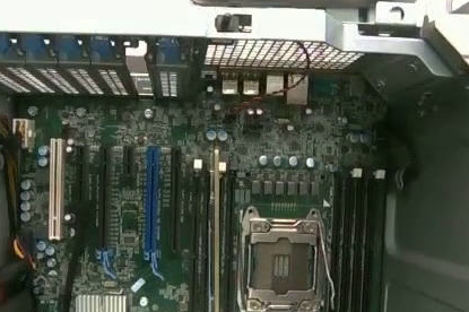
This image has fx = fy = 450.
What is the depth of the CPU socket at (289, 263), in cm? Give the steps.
True span ≈ 7.3 cm
Edge pixels: (239, 263), (321, 264)
Apparent span = √((321 − 239)² + (264 − 263)²) = 82 px
Depth = focal length × true span / apparent span = 450 × 7.3 / 82 = 40.1 cm
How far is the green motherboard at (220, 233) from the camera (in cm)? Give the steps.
True span ≈ 30.5 cm
Edge pixels: (36, 246), (382, 223)
Apparent span = √((382 − 36)² + (246 − 223)²) = 347 px
Depth = focal length × true span / apparent span = 450 × 30.5 / 347 = 39.6 cm
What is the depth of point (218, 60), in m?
0.34
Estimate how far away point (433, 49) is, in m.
0.26
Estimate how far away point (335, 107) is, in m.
0.39
